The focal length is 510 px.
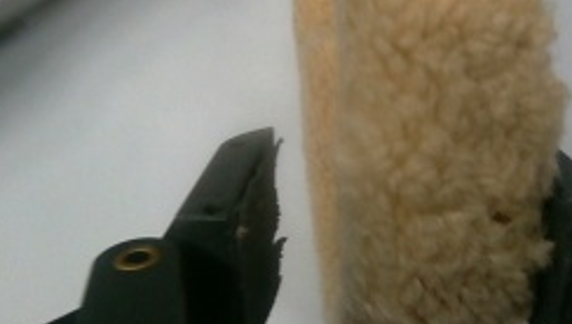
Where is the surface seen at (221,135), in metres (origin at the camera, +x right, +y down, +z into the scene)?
(-0.027, -0.012, 0.222)

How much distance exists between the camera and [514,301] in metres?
0.078

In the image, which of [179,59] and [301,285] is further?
[179,59]

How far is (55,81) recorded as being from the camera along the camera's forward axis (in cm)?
26.7

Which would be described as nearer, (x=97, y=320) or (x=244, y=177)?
(x=97, y=320)

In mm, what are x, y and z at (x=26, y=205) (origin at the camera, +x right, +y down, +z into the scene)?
(-112, 19, 233)

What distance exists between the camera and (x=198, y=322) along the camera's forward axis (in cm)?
8.0

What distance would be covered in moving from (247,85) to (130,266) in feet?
0.548

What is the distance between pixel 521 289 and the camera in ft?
0.254

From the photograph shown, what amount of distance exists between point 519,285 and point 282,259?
118 millimetres

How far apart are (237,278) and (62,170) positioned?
185 millimetres

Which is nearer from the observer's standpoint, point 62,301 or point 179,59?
point 62,301

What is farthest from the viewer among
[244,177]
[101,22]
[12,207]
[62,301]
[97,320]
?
[101,22]

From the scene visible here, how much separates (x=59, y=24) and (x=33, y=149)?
81 mm

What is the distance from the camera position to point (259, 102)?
22.6 cm

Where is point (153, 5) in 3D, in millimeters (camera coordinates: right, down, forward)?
(-70, -83, 276)

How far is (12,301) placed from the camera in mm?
211

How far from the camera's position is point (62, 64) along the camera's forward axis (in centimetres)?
27.2

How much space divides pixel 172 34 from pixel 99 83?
4.3 cm

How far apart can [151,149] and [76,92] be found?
0.060 m

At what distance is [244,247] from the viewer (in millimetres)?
80

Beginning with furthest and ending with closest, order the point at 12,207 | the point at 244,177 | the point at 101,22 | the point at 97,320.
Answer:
the point at 101,22
the point at 12,207
the point at 244,177
the point at 97,320

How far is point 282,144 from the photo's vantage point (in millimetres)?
211
